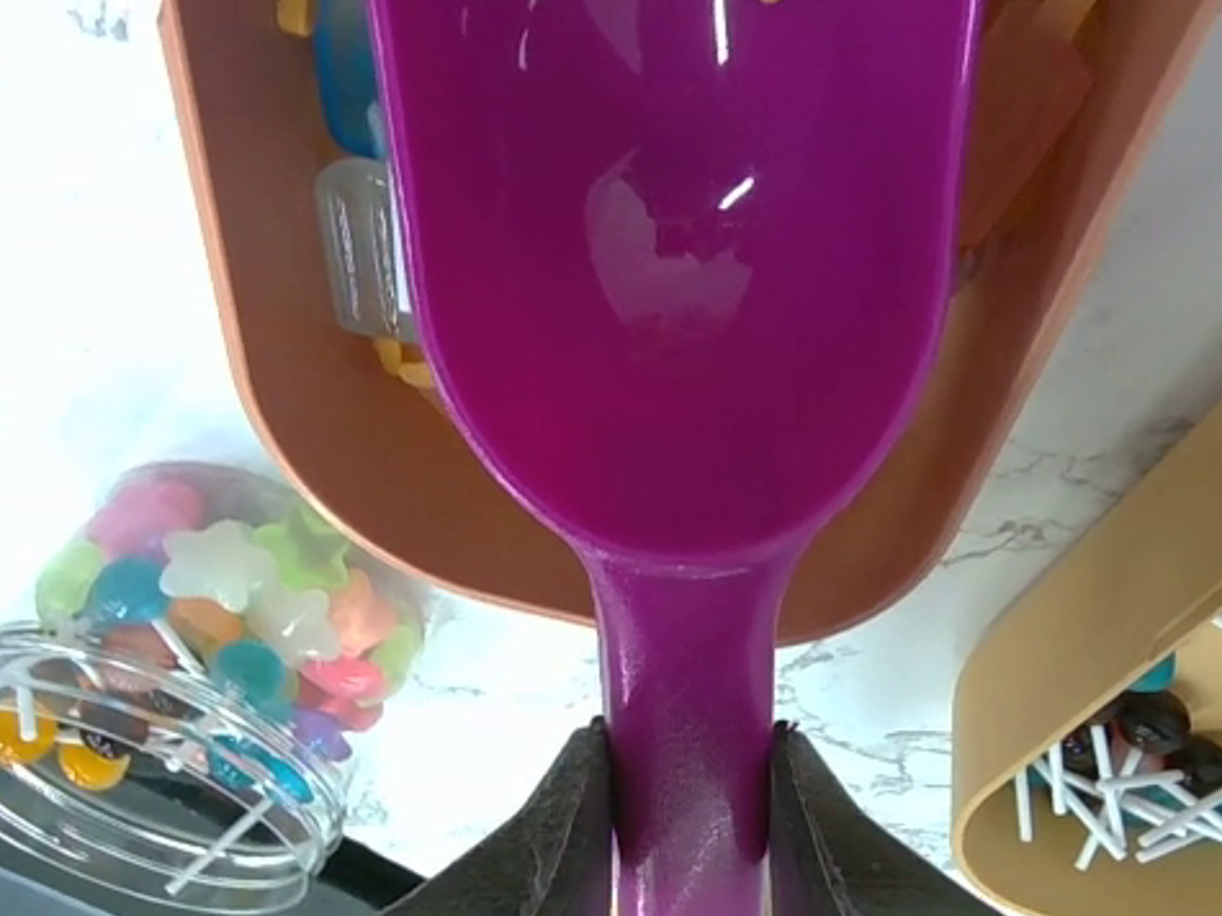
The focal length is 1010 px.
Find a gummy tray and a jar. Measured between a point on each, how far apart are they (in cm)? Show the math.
Gummy tray: at (348, 430), depth ≈ 15.7 cm
Jar: at (155, 737), depth ≈ 22.1 cm
Offset in the image plane ≈ 8.7 cm
Depth offset = 22.1 - 15.7 = 6.4 cm
Distance = √(offset in the image plane² + depth offset²) = √(8.7² + 6.4²) = 10.8 cm
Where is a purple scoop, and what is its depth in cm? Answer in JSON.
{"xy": [680, 199], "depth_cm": 11.3}
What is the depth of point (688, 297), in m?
0.12
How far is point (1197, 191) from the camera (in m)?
0.14
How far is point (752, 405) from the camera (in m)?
0.12
